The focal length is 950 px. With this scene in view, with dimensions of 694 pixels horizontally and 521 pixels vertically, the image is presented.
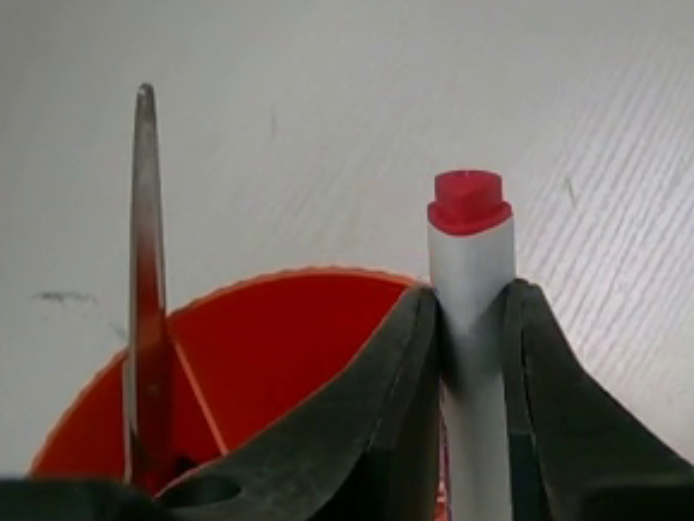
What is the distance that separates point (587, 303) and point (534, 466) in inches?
8.87

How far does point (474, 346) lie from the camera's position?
14.1 centimetres

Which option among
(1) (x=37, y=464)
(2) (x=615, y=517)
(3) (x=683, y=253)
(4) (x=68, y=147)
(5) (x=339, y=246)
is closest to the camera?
(2) (x=615, y=517)

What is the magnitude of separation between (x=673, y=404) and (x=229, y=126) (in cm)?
18.9

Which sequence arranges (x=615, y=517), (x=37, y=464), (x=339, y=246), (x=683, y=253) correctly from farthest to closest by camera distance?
1. (x=339, y=246)
2. (x=683, y=253)
3. (x=37, y=464)
4. (x=615, y=517)

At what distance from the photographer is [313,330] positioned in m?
0.229

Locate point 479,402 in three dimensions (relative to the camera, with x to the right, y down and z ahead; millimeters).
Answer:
(20, 21, 144)

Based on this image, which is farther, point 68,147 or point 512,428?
point 68,147

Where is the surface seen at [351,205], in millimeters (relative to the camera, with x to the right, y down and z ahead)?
(2, -19, 336)

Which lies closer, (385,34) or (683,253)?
(683,253)

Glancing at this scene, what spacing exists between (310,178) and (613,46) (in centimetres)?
11.7

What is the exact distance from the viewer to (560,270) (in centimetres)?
30.3

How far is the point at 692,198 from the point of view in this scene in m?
0.293

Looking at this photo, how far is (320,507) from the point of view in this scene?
70 mm

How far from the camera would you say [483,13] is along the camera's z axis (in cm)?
33.7

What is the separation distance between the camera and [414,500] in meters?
0.105

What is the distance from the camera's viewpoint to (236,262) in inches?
13.66

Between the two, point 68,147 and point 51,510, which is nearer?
point 51,510

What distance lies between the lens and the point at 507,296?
0.446 feet

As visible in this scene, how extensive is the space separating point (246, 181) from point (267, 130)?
20 millimetres

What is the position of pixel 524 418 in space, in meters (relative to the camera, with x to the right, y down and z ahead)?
(0.017, 0.015, 0.092)

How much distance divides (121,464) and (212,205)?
138mm

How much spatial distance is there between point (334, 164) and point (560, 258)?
9.0 cm
